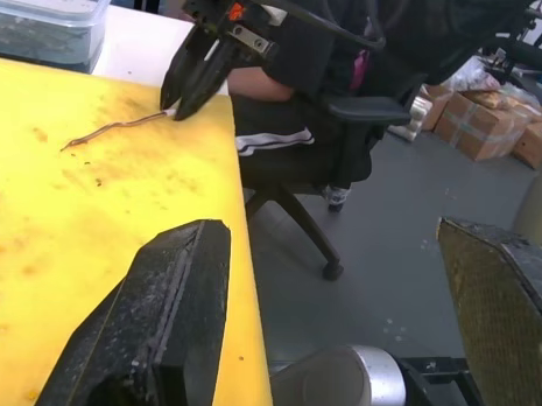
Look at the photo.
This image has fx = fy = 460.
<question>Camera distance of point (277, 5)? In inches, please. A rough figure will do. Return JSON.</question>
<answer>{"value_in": 12}</answer>
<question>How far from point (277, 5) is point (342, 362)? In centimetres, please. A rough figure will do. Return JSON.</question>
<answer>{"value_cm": 28}</answer>
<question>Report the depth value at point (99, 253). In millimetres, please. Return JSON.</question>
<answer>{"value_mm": 225}</answer>
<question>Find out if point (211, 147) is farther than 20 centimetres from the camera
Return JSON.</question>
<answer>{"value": true}</answer>
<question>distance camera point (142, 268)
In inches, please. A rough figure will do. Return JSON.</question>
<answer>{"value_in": 3}</answer>
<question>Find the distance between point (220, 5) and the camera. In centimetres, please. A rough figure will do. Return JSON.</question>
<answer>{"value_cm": 31}</answer>
